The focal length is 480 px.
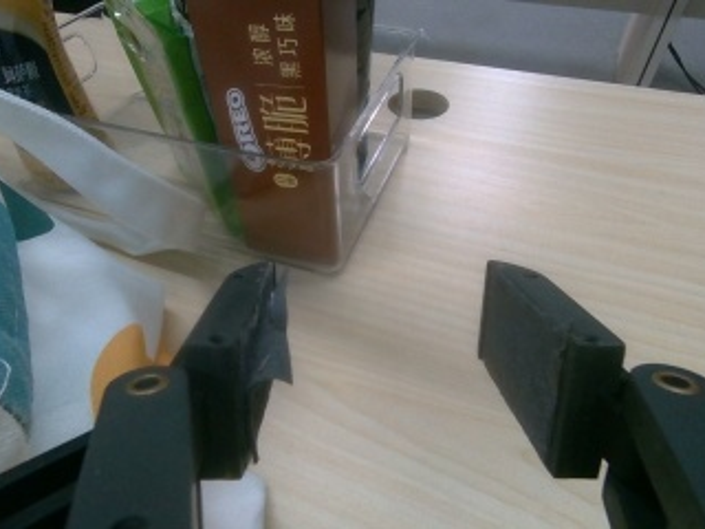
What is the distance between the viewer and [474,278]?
267 mm

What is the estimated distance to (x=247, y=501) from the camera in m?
0.18

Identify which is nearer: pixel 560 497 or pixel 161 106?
pixel 560 497

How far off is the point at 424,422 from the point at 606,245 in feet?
0.52

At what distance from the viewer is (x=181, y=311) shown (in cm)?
25.7

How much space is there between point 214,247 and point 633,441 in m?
0.25

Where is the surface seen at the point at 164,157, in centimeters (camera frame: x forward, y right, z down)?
(24.1, -9.6, -5.5)

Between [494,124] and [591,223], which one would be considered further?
[494,124]

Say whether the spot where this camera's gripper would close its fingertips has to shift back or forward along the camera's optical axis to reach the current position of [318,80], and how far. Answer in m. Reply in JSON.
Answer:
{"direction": "forward", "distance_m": 0.075}

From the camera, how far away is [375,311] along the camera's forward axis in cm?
25.3

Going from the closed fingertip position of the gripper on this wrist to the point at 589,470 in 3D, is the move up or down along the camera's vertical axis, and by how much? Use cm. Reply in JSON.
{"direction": "down", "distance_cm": 2.6}

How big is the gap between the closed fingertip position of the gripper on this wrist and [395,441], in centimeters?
11.7

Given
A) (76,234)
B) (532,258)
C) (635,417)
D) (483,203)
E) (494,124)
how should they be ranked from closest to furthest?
1. (635,417)
2. (76,234)
3. (532,258)
4. (483,203)
5. (494,124)

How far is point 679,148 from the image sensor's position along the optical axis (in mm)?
344

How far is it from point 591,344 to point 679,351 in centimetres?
20.6

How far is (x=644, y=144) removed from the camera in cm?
34.8

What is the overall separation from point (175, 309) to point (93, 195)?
0.08 meters

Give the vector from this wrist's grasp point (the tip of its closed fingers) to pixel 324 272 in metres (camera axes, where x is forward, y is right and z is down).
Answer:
(0.158, -0.021, -0.002)

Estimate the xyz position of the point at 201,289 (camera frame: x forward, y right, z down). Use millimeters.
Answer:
(267, -85, 14)

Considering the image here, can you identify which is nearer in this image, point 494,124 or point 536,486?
point 536,486

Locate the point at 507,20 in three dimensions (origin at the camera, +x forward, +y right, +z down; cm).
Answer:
(205.7, 66.0, -103.9)

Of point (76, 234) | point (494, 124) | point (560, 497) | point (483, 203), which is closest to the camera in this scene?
point (560, 497)

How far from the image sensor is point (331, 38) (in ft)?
0.60

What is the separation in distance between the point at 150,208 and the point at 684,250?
288 millimetres

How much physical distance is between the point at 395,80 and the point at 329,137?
0.09m

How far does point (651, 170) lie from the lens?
32.7 cm

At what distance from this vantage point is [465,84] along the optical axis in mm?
415
